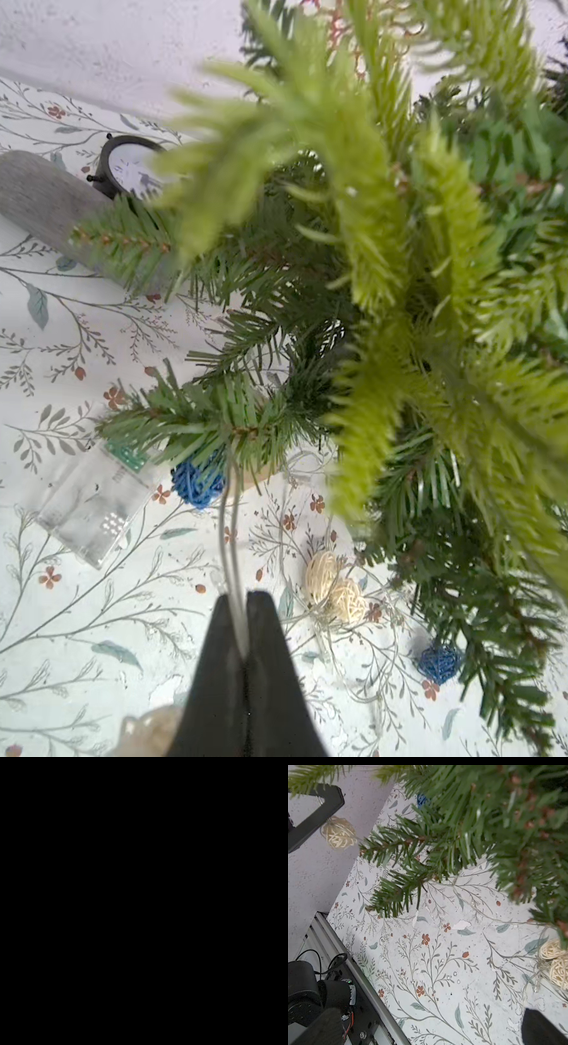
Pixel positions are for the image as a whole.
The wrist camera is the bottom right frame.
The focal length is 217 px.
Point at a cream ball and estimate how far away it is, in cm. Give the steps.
Location: (338, 836)
Edge pixels: (327, 842), (351, 824)
Apparent size = sqrt((351 - 327)^2 + (842 - 824)^2) = 30 px
Physical size: about 2.8 cm
Distance from the camera = focal length * physical size / apparent size = 217 * 2.8 / 30 = 20.3 cm
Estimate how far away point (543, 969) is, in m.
0.256
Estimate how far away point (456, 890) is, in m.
0.369
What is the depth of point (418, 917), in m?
0.404
